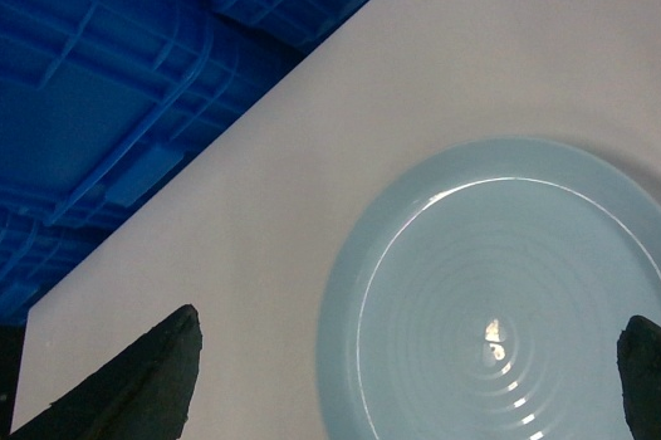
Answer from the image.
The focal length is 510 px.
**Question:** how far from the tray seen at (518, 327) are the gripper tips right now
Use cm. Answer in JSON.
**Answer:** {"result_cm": 14.1}

